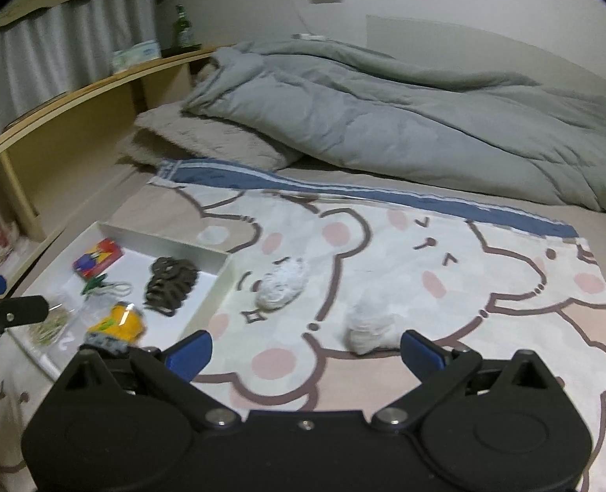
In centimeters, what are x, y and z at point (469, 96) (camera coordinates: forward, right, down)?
(64.9, 46.4, -43.0)

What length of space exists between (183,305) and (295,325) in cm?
16.0

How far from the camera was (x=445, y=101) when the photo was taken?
610mm

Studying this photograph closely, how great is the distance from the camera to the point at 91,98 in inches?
28.08

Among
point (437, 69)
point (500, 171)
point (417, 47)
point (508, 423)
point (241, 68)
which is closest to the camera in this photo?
point (508, 423)

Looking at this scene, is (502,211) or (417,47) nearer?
(502,211)

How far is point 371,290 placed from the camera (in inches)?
14.71

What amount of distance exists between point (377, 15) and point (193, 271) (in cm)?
106.2

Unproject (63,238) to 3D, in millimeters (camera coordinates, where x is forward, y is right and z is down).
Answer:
(521, -567, -27)

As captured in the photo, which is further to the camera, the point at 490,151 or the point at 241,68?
the point at 241,68

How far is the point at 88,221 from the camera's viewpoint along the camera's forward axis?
566 millimetres

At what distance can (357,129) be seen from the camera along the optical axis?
2.025 ft

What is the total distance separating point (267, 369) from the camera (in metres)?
0.299

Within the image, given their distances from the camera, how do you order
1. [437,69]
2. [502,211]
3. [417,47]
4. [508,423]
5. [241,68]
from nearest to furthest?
[508,423]
[502,211]
[241,68]
[437,69]
[417,47]

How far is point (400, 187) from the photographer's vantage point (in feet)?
1.954

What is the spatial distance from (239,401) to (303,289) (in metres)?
0.173

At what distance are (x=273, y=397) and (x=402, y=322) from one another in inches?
6.33

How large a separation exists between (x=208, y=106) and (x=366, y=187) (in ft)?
1.326

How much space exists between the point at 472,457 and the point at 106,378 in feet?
0.289

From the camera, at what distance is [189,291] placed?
1.294ft

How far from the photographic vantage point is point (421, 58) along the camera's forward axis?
2.754 ft

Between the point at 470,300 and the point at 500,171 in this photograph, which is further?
the point at 500,171

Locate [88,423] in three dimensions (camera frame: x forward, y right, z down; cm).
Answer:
(4.1, -4.7, 3.7)
